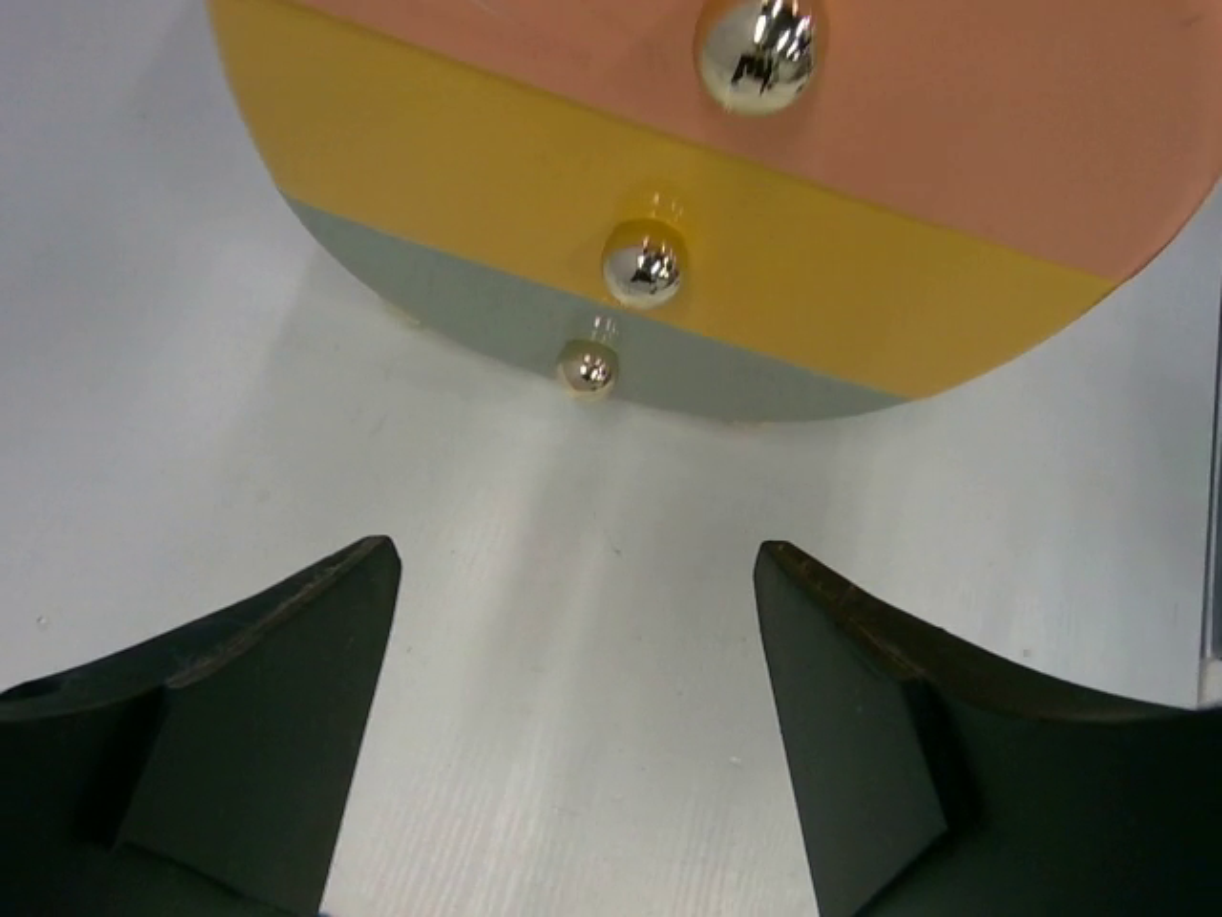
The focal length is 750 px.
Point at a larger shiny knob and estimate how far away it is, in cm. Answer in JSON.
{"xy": [753, 46], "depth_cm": 12.9}
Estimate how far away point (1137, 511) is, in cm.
36.9
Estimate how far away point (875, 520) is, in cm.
33.9
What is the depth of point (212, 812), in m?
0.081
